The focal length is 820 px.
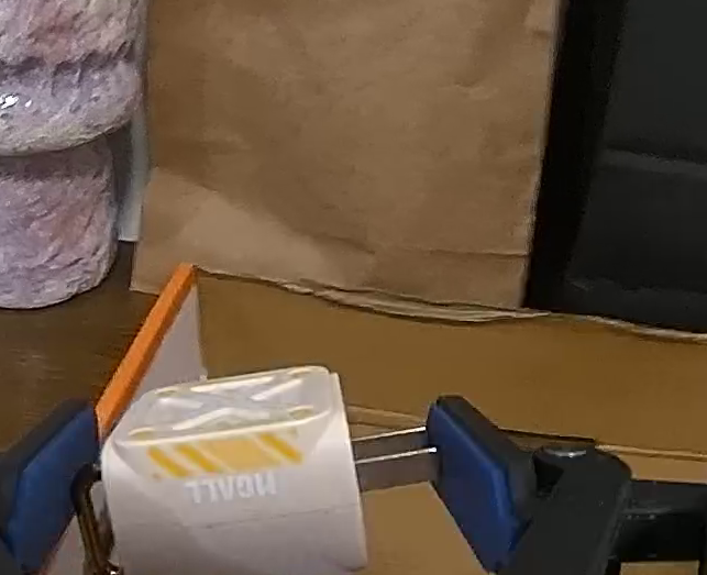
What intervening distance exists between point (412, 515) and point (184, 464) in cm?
21.6

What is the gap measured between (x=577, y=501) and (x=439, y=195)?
0.319 metres

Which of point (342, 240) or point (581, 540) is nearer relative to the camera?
point (581, 540)

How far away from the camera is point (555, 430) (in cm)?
36.9

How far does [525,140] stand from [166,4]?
19.4 centimetres

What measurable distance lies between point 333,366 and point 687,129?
0.630 ft

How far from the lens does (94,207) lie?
16.57 inches

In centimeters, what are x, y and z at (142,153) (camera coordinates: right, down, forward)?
(-12.3, -7.8, 46.3)

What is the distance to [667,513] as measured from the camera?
9.8 cm

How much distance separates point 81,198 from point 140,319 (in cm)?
7.1

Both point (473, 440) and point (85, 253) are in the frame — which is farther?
point (85, 253)

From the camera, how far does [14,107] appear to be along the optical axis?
34.3 cm

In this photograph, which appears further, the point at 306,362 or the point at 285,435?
the point at 306,362

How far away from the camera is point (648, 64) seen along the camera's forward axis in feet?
1.092

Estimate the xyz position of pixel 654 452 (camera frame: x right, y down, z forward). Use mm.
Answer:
(145, 80, 370)

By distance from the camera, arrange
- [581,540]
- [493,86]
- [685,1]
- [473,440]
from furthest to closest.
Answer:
[493,86], [685,1], [473,440], [581,540]

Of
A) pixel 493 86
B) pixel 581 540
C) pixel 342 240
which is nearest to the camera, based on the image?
pixel 581 540

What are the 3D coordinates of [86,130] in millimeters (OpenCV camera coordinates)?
(-125, -73, 366)

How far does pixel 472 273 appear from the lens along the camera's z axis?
1.380ft

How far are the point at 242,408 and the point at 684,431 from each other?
29.2 cm

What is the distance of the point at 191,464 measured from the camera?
0.128m

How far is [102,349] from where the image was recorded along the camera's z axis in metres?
0.396

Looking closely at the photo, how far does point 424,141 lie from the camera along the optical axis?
39.5 cm
